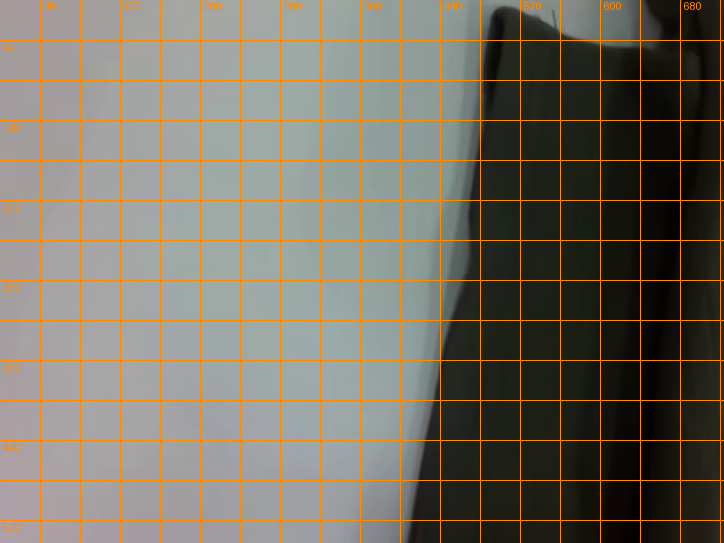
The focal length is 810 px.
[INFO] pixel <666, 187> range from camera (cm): 25.4
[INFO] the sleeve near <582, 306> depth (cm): 23.1
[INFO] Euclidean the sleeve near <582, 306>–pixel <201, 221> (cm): 11.2
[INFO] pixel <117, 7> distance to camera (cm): 18.0
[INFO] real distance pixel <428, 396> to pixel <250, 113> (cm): 8.2
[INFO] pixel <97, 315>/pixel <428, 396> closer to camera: pixel <97, 315>
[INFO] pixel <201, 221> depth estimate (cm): 18.1
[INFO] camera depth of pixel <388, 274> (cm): 20.3
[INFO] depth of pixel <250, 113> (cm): 19.2
